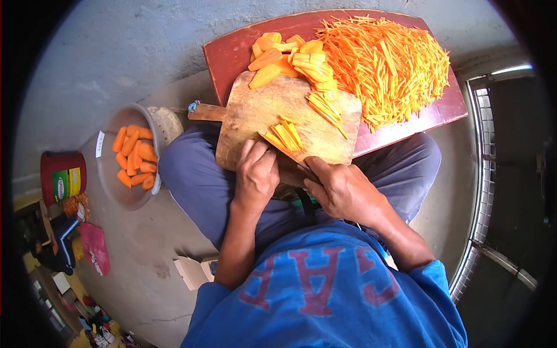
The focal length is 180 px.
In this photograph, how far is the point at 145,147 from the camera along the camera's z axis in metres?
0.471

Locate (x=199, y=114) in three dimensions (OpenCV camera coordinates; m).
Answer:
(-0.197, -0.156, 0.355)

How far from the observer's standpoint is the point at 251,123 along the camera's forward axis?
0.358 meters

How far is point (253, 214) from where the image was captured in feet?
1.063

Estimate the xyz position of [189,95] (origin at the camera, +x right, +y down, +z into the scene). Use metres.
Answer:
(-0.524, -0.479, 0.787)

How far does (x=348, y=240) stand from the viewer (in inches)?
11.81

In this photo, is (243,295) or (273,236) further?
(273,236)

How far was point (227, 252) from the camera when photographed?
0.330 meters

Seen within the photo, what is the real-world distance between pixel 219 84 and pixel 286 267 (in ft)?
1.399

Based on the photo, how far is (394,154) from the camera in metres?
0.417

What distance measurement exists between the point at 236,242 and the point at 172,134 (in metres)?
0.441

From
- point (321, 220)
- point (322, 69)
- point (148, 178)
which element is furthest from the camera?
point (148, 178)

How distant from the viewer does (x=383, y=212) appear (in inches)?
9.59

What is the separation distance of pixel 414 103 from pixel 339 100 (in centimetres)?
24.8

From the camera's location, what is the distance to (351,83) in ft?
1.110

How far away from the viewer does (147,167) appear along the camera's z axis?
482mm

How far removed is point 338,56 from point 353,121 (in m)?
0.156

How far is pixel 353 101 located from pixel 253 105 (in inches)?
8.78

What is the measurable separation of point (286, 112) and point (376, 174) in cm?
28.3

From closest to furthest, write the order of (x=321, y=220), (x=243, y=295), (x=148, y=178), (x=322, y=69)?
(x=243, y=295)
(x=322, y=69)
(x=321, y=220)
(x=148, y=178)

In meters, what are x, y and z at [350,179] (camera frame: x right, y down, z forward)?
(0.097, -0.005, 0.252)
